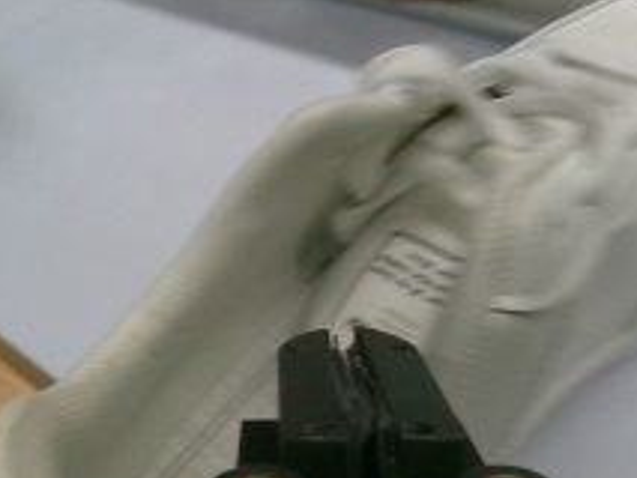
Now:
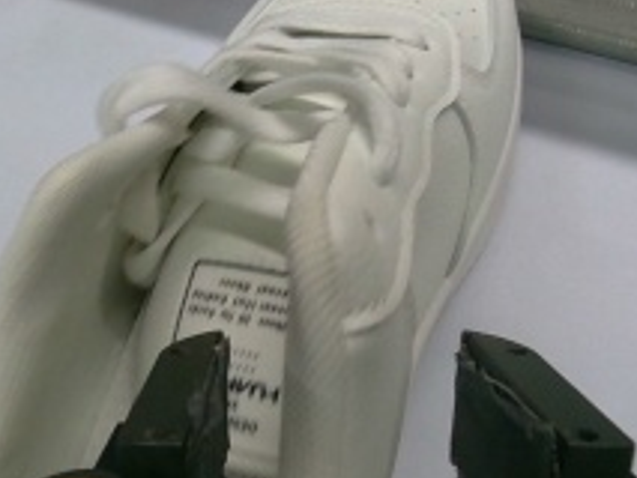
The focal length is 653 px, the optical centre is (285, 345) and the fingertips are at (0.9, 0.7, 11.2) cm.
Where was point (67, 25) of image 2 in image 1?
[254, 62]
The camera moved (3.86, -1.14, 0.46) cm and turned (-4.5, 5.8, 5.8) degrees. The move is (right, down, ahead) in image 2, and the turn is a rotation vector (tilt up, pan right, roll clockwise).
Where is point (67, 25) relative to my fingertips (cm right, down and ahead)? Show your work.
Match in image 1: (254, 62)
Lens distortion: small
With the camera's turn undone = (254, 62) rotated by (4.5, -5.8, -5.8) degrees = (152, 3)
Shift in x = 152 - 67 = 85 px
Pixels from centre = 152 - 285 = -133 px
Depth = (focal length · move right - pixels from centre · move ahead) / shift = (653 · 3.86 - (-133) · 0.46) / 85 = (2520.58 - (-61.18)) / 85 = 2581.76 / 85 = 30.4 cm
Right of the camera ≈ -10.3 cm
Down from the camera ≈ -15.1 cm
From the fingertips = (right, down, depth) - fingertips = (-10.3, -15.1, 30.4) - (0.9, 0.7, 11.2) = (-11.2, -15.8, 19.2) cm
Would the fingertips close on that exact spot? no
